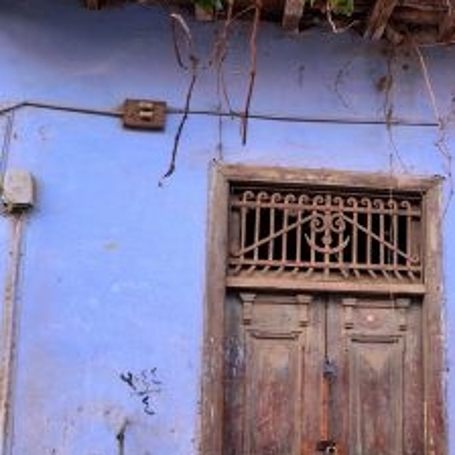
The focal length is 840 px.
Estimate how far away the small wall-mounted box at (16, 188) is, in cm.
391.6
